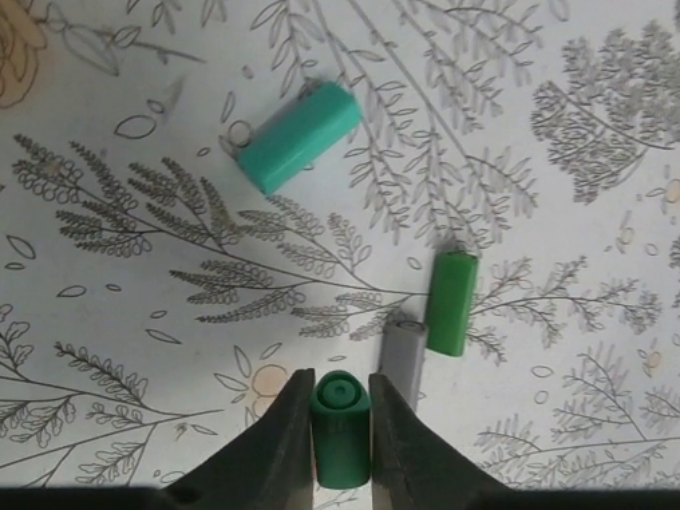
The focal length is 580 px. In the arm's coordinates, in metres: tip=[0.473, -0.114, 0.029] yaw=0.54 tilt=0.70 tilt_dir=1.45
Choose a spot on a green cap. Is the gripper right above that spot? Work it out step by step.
Green cap: at (342, 403)
Spot straight below the gripper: (314, 355)
Error right in the image ≈ -0.012 m (measured in the arm's xy plane; from this camera angle, the point appears right of the landing spot)
Error up in the image ≈ 0.007 m (measured in the arm's xy plane; from this camera angle, the point appears below the landing spot)
Image right, in the arm's axes = (cos(yaw), sin(yaw)) = (cos(0.54), sin(0.54)) = (0.858, 0.514)
Image up, in the arm's axes = (-sin(yaw), cos(yaw)) = (-0.514, 0.858)
Move = error right × image right + error up × image up = -0.012 × (0.858, 0.514) + 0.007 × (-0.514, 0.858) = (-0.014, 0.000) m
New position = tip + move = (0.473, -0.114) + (-0.014, 0.000) = (0.459, -0.114) m
Distance to move = √((-0.014)² + 0.000²) = 0.014 m
Lined up (within 0.02 m)? 0.014 < 0.02, so yes
